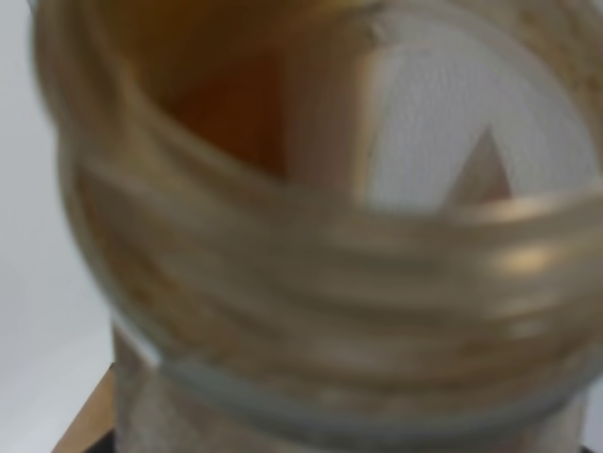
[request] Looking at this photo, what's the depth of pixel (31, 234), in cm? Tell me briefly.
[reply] Depth: 28.4 cm.
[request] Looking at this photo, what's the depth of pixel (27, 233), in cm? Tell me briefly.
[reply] Depth: 28.1 cm.
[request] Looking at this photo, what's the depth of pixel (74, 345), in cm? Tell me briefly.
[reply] Depth: 37.4 cm.
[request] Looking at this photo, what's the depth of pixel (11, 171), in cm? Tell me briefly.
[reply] Depth: 25.3 cm.
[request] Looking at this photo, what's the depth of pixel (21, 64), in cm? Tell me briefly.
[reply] Depth: 23.2 cm.
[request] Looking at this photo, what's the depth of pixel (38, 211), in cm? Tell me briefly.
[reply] Depth: 28.1 cm.
